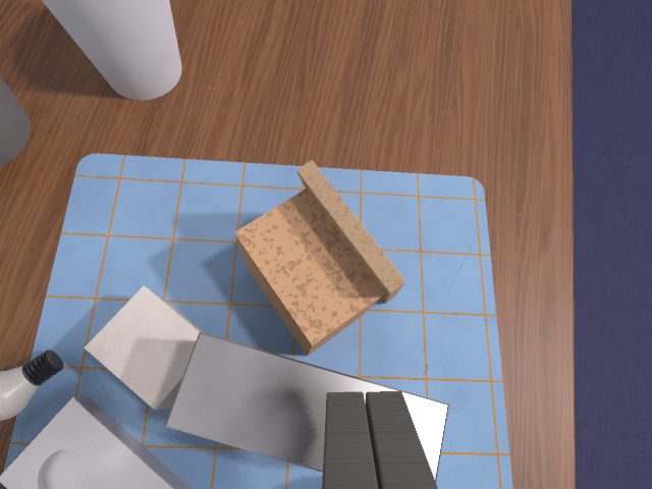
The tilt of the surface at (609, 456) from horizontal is 0°.
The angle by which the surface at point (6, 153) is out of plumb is 7°.
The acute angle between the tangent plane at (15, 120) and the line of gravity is 7°.
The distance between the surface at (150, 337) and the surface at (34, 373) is 0.069 meters.
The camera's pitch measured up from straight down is 19°.
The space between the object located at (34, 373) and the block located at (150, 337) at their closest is 0.023 meters.
